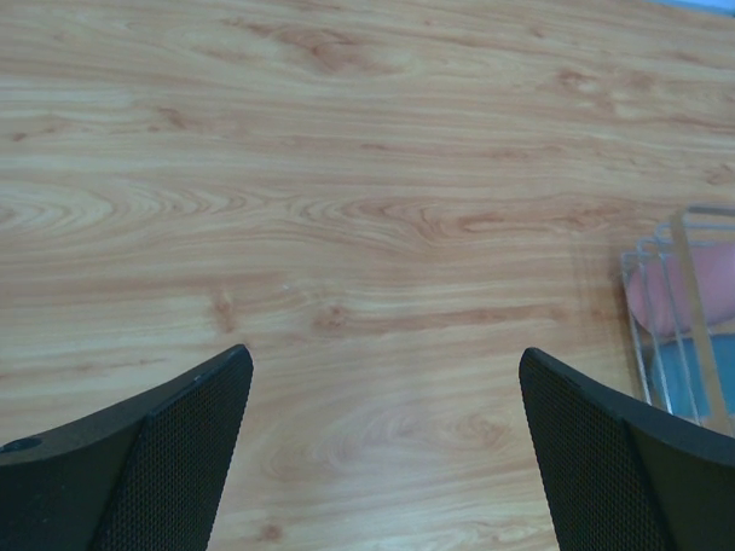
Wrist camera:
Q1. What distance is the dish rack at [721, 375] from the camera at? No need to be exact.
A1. 395 mm or so.

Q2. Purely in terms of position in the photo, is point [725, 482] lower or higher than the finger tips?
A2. In the photo, point [725, 482] appears lower than the finger tips.

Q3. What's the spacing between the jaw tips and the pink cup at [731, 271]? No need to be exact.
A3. My estimate: 370 mm.

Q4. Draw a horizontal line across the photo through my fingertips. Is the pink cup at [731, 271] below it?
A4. No.

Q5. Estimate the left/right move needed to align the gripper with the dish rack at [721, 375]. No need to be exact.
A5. It comes to 282 mm to the right.

